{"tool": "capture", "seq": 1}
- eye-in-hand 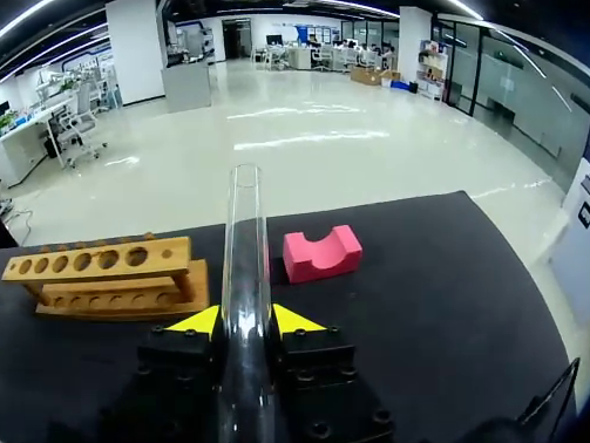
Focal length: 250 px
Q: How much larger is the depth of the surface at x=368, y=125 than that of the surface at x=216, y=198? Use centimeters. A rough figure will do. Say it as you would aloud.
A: One hundred twenty-nine centimetres.
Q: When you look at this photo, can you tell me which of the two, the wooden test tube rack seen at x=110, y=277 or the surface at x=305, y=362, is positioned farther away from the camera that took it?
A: The wooden test tube rack seen at x=110, y=277.
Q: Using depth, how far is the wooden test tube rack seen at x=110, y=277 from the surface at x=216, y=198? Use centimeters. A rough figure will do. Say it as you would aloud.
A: One hundred fifty-seven centimetres.
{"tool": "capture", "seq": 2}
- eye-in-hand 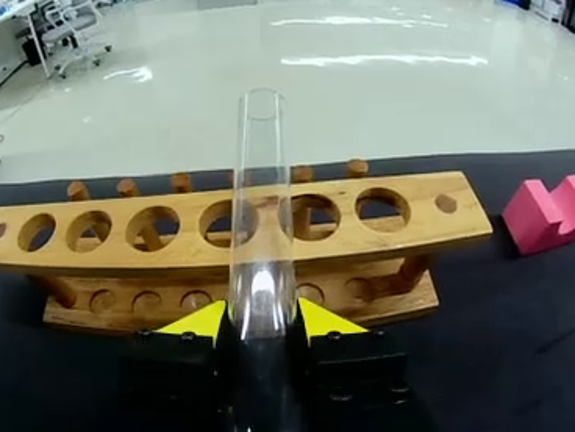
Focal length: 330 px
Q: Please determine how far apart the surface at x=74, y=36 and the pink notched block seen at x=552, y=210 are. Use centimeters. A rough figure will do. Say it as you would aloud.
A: Three hundred nineteen centimetres.
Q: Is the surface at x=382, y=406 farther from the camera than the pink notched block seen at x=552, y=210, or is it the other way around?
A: The pink notched block seen at x=552, y=210.
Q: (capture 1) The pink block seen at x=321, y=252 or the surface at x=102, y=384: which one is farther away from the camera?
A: The pink block seen at x=321, y=252.
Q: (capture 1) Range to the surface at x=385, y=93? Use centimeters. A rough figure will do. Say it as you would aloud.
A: Four hundred fifty-five centimetres.
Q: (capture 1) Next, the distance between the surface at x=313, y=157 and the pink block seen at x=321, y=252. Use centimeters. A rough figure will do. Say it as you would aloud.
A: Two hundred two centimetres.
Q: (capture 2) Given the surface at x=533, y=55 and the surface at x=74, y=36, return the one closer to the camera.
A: The surface at x=74, y=36.
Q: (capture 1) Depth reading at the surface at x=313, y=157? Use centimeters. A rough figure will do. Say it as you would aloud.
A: Two hundred twenty centimetres.
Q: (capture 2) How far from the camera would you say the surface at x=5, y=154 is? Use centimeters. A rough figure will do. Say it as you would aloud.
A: One hundred fifty centimetres.
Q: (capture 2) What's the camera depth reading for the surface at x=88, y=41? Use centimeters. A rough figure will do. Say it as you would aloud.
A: Two hundred fifty-seven centimetres.
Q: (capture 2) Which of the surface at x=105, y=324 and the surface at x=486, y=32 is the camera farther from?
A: The surface at x=486, y=32.
